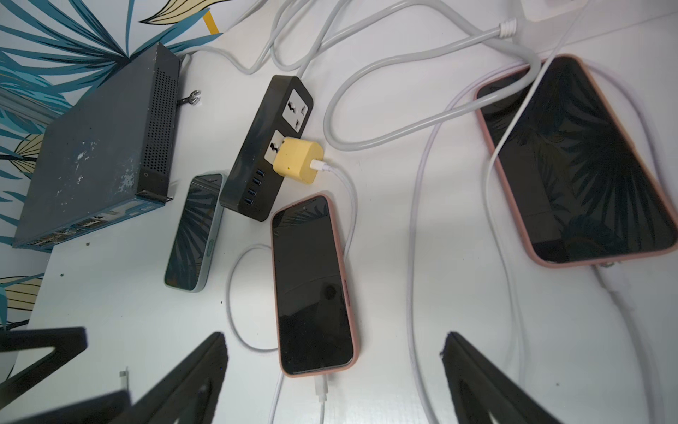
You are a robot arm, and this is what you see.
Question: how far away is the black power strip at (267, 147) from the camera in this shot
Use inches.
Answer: 10.2 inches

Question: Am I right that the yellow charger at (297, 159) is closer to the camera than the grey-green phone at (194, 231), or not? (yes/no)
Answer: Yes

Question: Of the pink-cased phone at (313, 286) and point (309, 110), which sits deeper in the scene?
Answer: Point (309, 110)

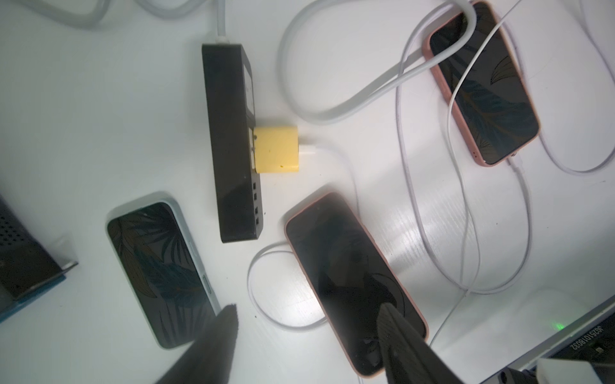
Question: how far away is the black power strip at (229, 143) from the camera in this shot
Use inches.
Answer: 7.0 inches

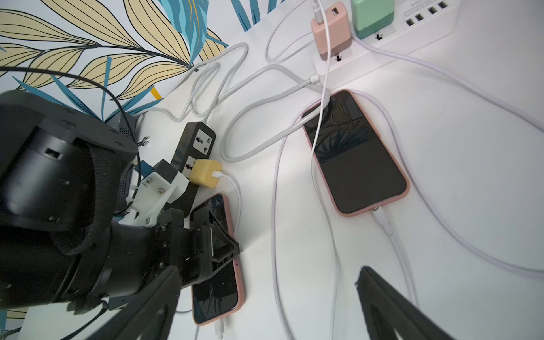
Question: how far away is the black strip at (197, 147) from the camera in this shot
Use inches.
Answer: 13.2 inches

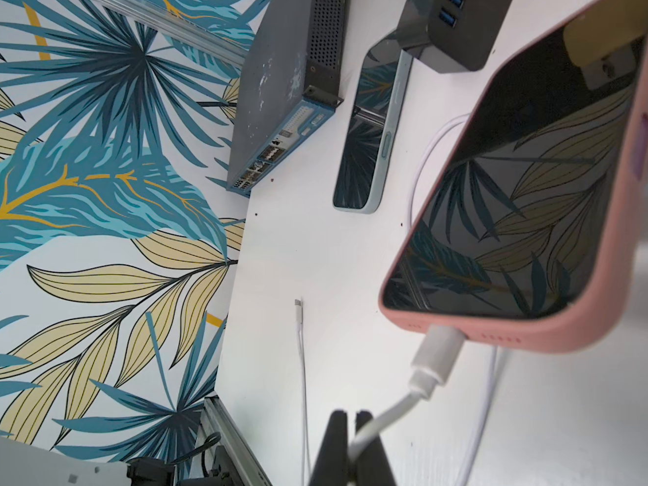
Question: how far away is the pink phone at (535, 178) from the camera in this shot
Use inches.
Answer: 3.5 inches

